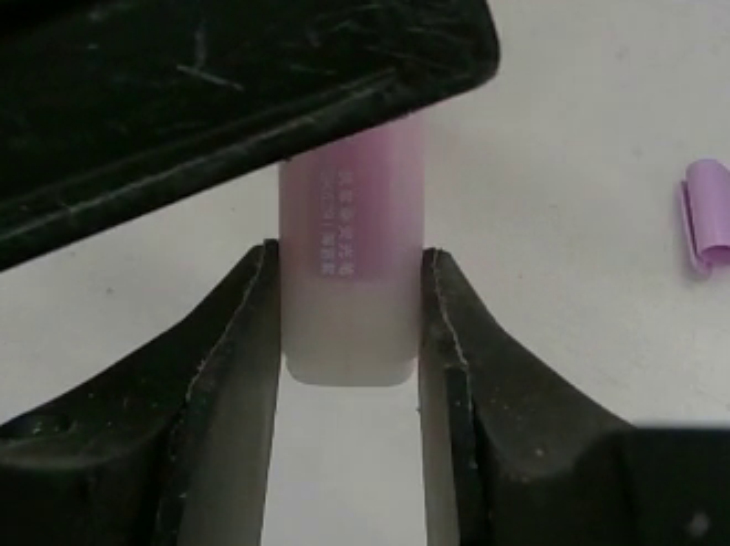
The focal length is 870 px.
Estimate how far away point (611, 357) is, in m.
0.337
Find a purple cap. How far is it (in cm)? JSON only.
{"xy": [711, 213], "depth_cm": 33.2}
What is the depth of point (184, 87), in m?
0.086
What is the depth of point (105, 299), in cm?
42.2
